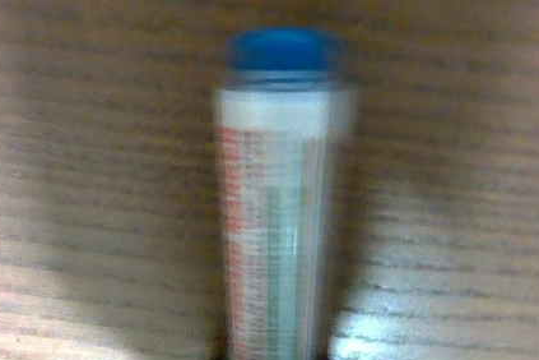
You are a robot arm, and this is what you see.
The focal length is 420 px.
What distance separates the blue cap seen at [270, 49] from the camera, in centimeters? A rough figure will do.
Approx. 6 centimeters
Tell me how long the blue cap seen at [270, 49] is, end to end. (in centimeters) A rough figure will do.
Approx. 2 centimeters
